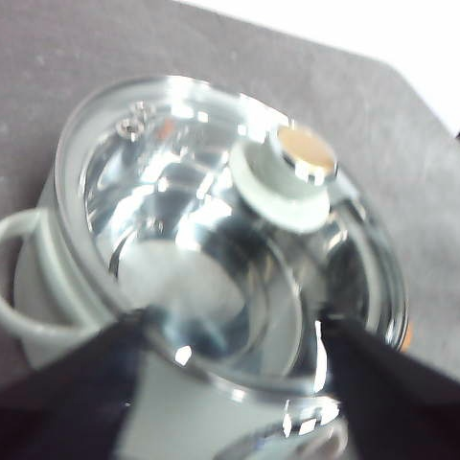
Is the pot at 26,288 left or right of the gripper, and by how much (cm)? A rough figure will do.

left by 12

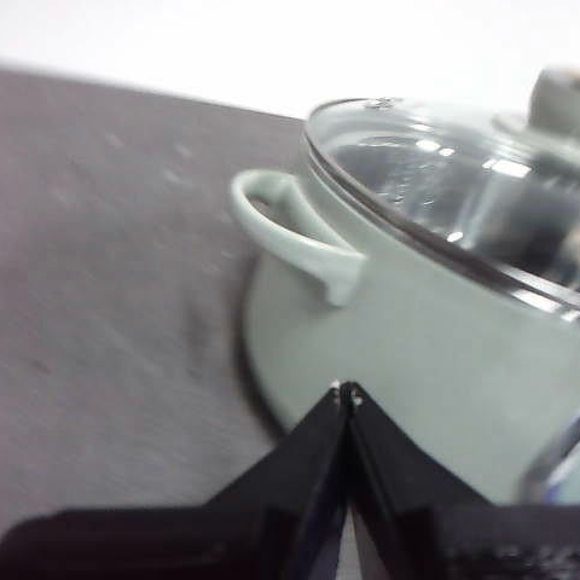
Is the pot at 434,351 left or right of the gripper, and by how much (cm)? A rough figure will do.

right by 3

